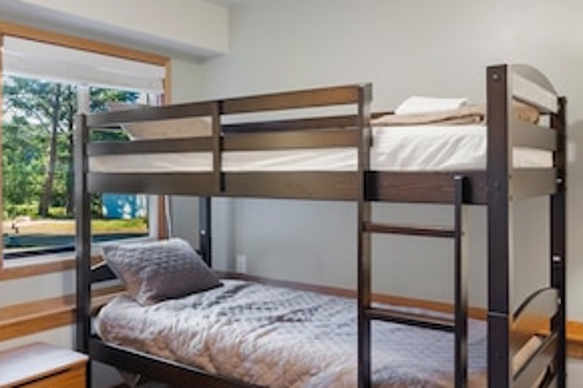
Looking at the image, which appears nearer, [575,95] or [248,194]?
[248,194]

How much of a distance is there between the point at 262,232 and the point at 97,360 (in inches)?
55.3

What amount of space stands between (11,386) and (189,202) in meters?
1.99

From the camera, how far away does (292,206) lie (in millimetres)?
3770

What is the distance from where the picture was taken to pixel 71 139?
10.7ft

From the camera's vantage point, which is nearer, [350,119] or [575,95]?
[350,119]

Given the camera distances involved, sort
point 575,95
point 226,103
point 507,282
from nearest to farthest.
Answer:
1. point 507,282
2. point 226,103
3. point 575,95

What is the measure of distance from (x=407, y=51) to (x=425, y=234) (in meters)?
1.70

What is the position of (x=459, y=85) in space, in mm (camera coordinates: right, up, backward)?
(862, 588, -3244)

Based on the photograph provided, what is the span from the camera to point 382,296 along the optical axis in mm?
3437

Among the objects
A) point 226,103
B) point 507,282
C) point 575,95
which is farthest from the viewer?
point 575,95

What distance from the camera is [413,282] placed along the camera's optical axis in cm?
337

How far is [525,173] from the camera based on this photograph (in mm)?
2230

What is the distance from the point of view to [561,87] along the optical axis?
9.79 ft

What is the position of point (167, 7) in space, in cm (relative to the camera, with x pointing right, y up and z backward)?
(-80, 120, -348)

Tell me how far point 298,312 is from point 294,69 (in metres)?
1.62

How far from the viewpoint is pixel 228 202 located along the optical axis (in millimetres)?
4041

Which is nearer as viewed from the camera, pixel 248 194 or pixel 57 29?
pixel 248 194

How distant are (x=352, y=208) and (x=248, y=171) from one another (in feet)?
4.09

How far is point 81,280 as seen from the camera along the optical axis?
301 cm

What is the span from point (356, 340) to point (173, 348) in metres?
0.90

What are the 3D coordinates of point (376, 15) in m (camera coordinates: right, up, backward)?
(0.47, 1.06, -3.45)

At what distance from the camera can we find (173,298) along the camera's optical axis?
10.3ft
